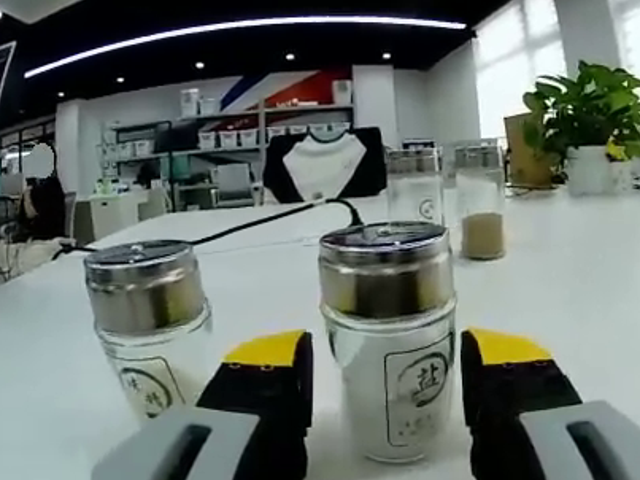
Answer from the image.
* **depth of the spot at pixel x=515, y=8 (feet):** 8
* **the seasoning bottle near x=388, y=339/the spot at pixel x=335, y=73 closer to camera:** seasoning bottle near x=388, y=339
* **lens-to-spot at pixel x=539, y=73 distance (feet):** 8
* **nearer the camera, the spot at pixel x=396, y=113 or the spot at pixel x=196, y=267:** spot at pixel x=196, y=267
